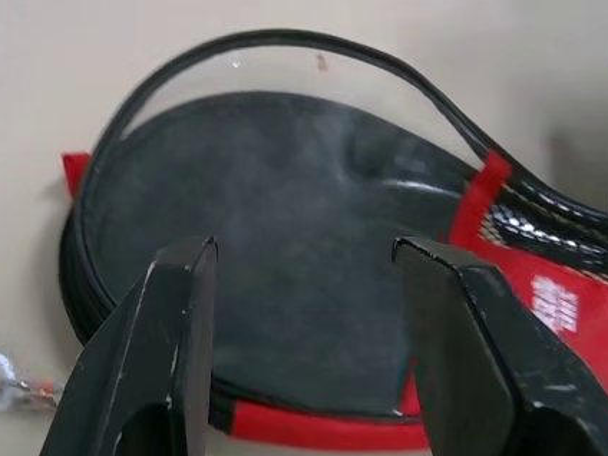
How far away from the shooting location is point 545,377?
66mm

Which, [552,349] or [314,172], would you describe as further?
[314,172]

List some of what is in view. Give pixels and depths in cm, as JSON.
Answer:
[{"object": "case", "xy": [274, 234], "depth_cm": 23.4}]

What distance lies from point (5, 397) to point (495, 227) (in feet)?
0.66

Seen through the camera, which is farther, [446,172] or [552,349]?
[446,172]

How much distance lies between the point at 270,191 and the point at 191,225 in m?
0.04

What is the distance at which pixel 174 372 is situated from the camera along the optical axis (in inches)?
2.48

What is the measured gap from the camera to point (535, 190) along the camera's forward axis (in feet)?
0.82

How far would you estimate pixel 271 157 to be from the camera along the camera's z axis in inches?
9.67

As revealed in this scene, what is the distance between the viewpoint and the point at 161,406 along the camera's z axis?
6.0cm

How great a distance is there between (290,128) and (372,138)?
0.134ft

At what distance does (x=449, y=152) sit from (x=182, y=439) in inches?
8.91

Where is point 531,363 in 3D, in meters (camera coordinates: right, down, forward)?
(0.026, 0.015, 0.067)

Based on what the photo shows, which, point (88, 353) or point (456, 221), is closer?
point (88, 353)

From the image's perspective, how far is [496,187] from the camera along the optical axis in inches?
9.89

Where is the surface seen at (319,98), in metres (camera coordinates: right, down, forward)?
(0.007, -0.062, 0.270)

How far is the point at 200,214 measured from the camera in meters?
0.22

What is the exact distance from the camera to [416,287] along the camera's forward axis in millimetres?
95
